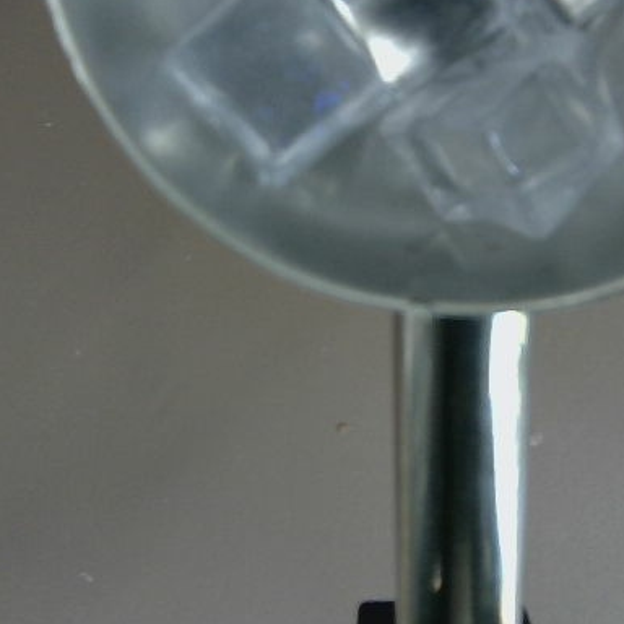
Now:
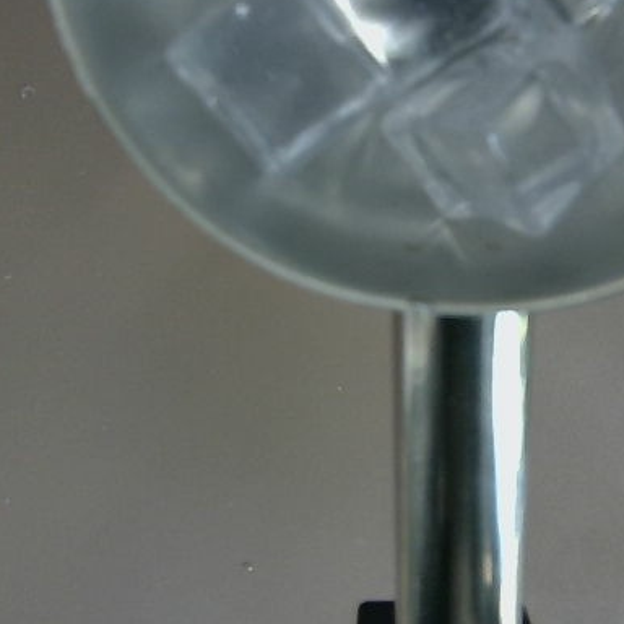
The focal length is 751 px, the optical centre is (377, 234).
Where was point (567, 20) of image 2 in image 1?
moved
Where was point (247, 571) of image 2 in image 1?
[356, 429]
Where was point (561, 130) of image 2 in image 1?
moved
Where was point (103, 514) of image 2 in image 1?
[197, 359]
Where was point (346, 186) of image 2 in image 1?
moved
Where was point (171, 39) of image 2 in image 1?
moved
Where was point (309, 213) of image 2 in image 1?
moved
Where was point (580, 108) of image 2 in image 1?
moved
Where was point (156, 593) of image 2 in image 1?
[253, 461]
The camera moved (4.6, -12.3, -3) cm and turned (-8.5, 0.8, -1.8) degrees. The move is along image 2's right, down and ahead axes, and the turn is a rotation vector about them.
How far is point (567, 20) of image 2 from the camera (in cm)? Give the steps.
Match in image 1: it moved, so can't triangulate
Depth ≈ 13.4 cm
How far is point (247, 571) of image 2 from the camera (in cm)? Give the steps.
Match in image 1: (356, 429)
Lens distortion: small
Corrected for the turn = (356, 429) rotated by (8.5, -0.8, 1.8) degrees = (342, 313)
Shift in y = 313 - 571 = -258 px
Pixels from centre = 313 - 234 = 79 px
Depth = (focal length × move down - pixels from centre × move ahead) / shift = (751 × (-12.3) - 79 × (-3)) / (-258) = (-9237.3 - (-237)) / (-258) = -9000.3 / (-258) = 34.9 cm
